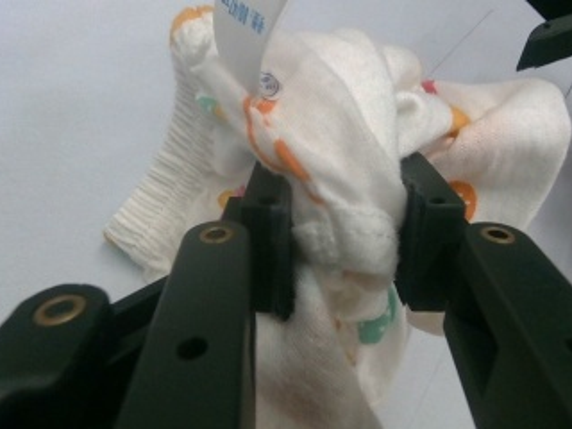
the white label near (249, 31) distance to camera (mm): 90
extra camera distance the surface at (97, 254) compared to the cloth near (351, 179) (mm): 52
Euclidean the cloth near (351, 179)–the white label near (249, 31) (mm): 42
nearer the camera, the surface at (311, 279) or the surface at (487, 406): surface at (487, 406)
the surface at (11, 242) distance from lens (mm): 131
depth order the surface at (297, 263) vs the surface at (447, 27) - farther: surface at (447, 27)
viewer distance to the surface at (68, 247) (mm): 136
